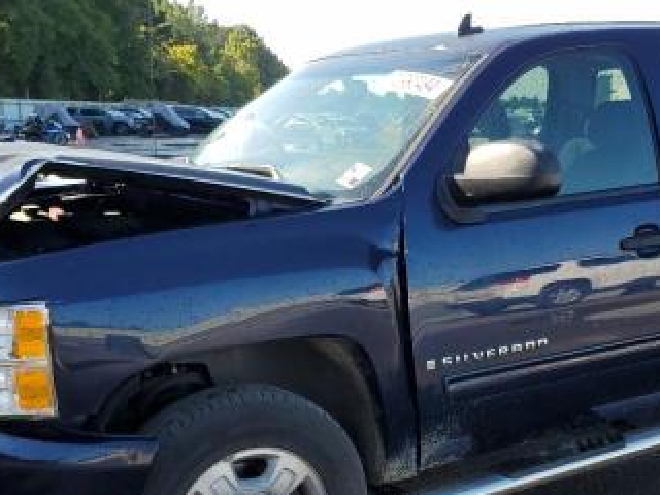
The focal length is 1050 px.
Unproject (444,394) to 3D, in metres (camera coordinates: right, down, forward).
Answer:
(0.40, 0.51, 3.60)

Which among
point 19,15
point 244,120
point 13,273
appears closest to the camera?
point 13,273

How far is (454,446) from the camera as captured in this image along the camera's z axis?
3.69m

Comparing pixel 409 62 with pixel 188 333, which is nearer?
pixel 188 333

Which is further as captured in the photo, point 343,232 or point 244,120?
point 244,120

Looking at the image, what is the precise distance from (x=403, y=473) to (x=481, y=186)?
104 cm

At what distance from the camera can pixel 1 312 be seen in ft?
9.81

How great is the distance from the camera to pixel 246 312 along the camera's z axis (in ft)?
10.7

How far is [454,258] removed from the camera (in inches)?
140

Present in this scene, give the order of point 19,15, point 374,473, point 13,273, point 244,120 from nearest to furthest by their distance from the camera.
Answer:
point 13,273 < point 374,473 < point 244,120 < point 19,15

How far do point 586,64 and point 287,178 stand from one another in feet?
4.15

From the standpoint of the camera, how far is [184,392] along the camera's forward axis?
3422mm

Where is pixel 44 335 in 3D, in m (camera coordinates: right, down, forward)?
(-0.79, 0.25, 3.00)

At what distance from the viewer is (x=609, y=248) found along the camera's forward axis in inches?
152

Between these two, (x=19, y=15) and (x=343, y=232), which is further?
(x=19, y=15)

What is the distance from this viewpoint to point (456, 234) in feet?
11.7

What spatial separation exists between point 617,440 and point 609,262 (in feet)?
2.32

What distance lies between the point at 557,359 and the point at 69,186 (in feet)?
5.90

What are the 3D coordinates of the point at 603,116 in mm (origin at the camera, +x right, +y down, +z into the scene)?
(1084, -521, 4124)

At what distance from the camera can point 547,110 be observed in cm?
402

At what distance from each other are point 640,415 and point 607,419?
0.17m

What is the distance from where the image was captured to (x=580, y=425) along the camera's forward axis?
4.04 m

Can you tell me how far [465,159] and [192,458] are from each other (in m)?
1.39
